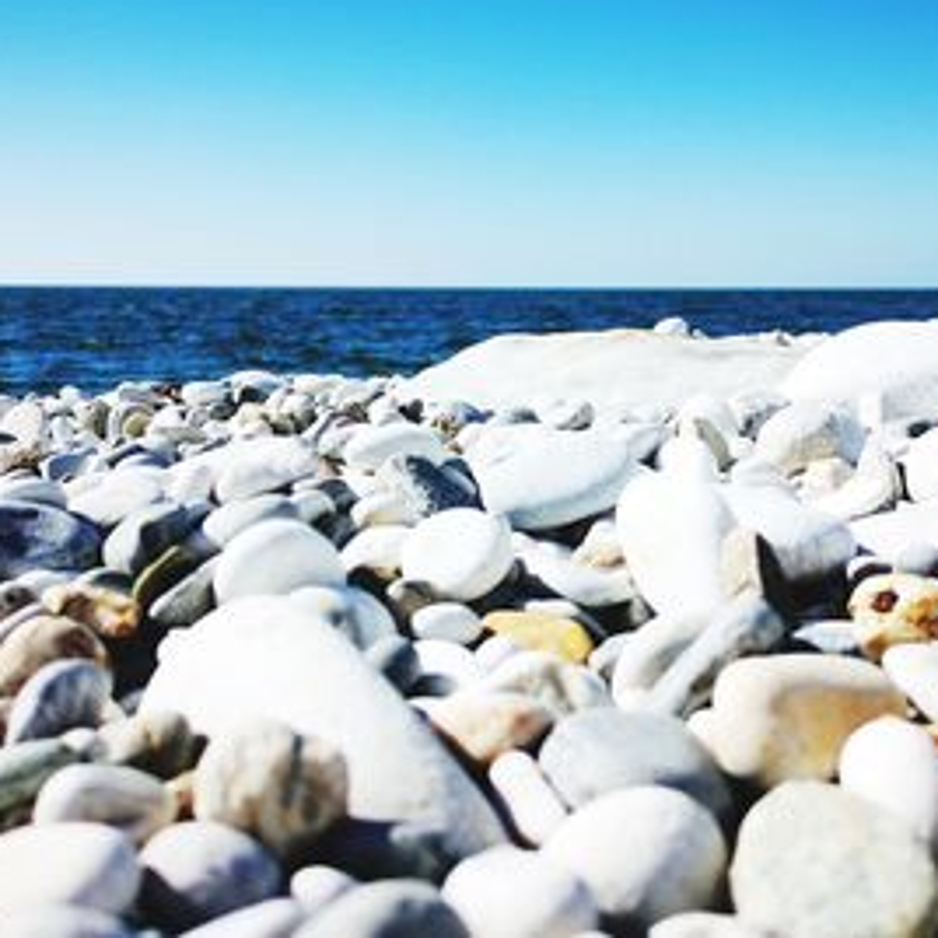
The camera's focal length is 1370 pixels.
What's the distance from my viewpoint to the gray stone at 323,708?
572 mm

